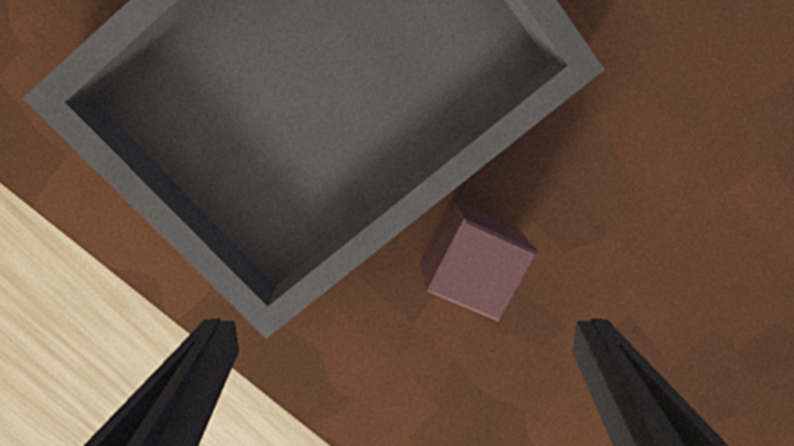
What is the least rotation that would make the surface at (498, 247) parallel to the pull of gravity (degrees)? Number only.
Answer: 89
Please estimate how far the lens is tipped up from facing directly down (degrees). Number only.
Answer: 18
